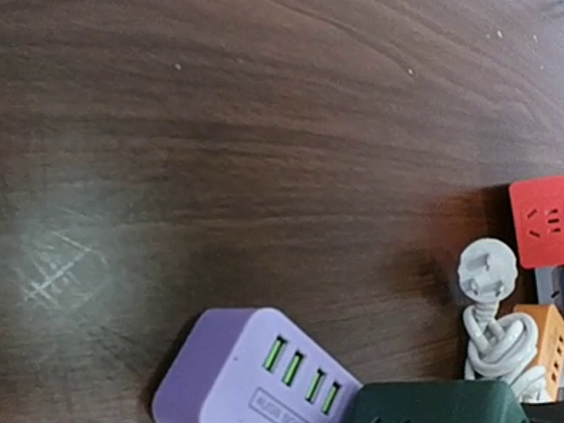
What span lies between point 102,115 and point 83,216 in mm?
36

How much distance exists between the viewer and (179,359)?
0.149 m

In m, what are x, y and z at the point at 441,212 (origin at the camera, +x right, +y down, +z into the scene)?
(0.096, -0.001, 0.277)

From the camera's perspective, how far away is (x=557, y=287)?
33.2 centimetres

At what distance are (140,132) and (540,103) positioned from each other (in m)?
0.419

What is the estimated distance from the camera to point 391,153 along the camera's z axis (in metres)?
0.254

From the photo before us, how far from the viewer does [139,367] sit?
0.150m

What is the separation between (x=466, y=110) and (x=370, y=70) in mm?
105

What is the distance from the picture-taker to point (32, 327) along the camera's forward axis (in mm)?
130

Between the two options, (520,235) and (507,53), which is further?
(507,53)

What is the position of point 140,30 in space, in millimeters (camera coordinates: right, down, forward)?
(-53, -70, 170)

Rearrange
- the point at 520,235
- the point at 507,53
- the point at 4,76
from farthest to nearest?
1. the point at 507,53
2. the point at 520,235
3. the point at 4,76

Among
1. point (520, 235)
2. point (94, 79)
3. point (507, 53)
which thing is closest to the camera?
point (94, 79)

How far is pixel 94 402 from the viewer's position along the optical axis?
0.138 meters

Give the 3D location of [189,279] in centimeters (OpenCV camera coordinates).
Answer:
(-3.3, 2.4, 16.7)

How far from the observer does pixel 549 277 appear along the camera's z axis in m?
0.337

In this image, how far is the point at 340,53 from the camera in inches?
9.45

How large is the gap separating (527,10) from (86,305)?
54.0 cm

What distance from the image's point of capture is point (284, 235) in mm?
198

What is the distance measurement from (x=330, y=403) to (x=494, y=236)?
22.0 centimetres

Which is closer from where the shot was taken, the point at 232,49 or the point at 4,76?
the point at 4,76

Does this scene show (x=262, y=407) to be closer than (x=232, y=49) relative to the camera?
Yes

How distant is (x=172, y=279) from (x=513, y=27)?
0.430 m
